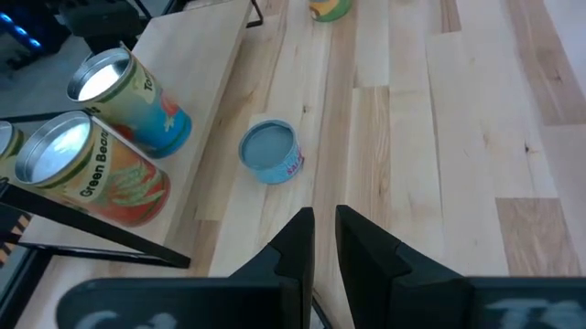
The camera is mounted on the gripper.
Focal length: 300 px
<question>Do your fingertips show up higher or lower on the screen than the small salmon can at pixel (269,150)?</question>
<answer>lower</answer>
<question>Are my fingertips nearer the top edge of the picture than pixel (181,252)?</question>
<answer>yes</answer>
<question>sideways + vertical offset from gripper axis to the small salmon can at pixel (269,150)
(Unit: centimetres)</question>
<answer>4 left, 4 down</answer>
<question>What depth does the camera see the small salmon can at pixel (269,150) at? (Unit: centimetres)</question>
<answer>33</answer>
